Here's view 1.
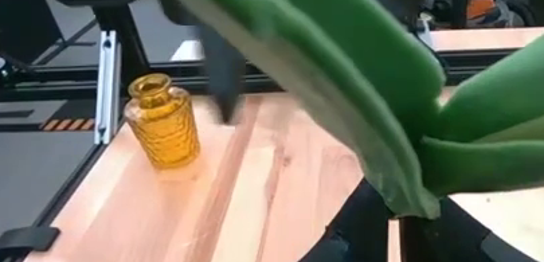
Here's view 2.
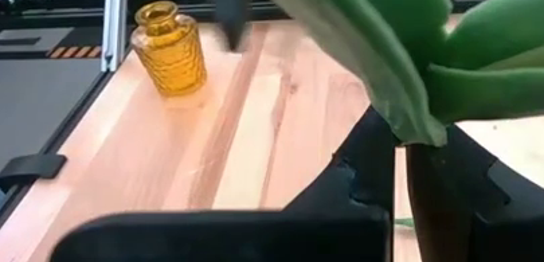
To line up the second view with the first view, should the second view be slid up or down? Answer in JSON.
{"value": "down"}
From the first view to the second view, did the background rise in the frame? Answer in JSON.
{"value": "yes"}
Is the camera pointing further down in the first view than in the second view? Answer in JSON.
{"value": "no"}
